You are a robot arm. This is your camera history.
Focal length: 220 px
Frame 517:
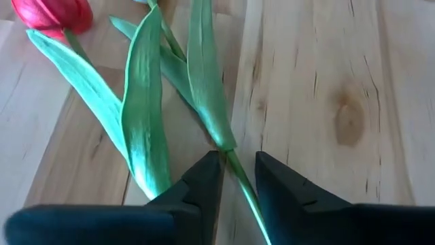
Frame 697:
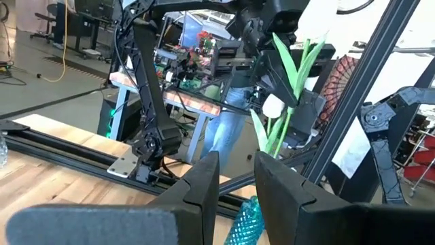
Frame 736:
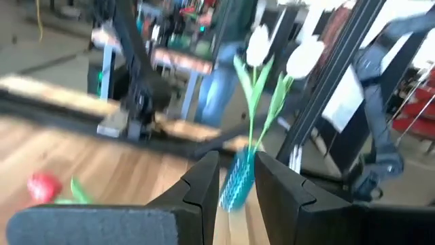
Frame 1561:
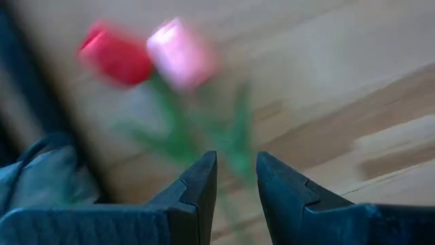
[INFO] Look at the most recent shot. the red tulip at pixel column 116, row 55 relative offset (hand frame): 82 millimetres to the left, 48 millimetres up, 63 millimetres forward
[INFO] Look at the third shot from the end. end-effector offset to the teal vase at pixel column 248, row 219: 42 millimetres to the right, 238 millimetres down, 215 millimetres forward
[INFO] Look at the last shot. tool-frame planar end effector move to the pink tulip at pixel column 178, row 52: 39 millimetres to the left, 50 millimetres up
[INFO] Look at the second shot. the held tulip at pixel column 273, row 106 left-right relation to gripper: Right
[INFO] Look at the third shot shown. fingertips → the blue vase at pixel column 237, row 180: 314 millimetres
